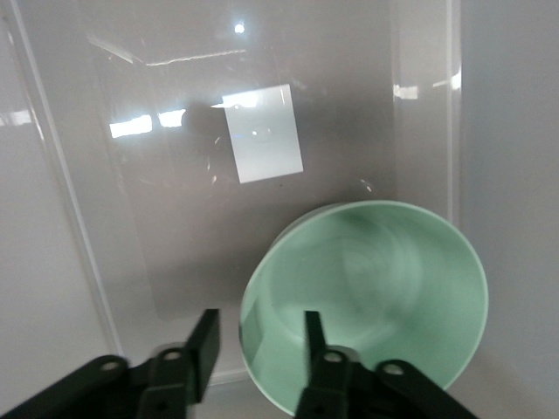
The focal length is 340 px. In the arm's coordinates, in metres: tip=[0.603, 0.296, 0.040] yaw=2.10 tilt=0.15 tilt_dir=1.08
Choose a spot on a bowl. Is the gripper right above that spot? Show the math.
Bowl: pixel (376, 297)
Spot straight below the gripper: (260, 324)
Offset right in the picture ≈ 0.073 m
Offset up in the picture ≈ -0.001 m
Picture right, in the arm's axes = (cos(yaw), sin(yaw)) = (cos(2.10), sin(2.10)) = (-0.505, 0.863)
Picture up, in the arm's axes = (-sin(yaw), cos(yaw)) = (-0.863, -0.505)
Move = offset right × picture right + offset up × picture up = 0.073 × (-0.505, 0.863) + (-0.001) × (-0.863, -0.505) = (-0.036, 0.064) m
Target = tip + move = (0.603, 0.296) + (-0.036, 0.064) = (0.567, 0.360) m
Distance to move = √((-0.036)² + 0.064²) = 0.073 m
Lined up (within 0.02 m)? 0.073 ≥ 0.02, so no
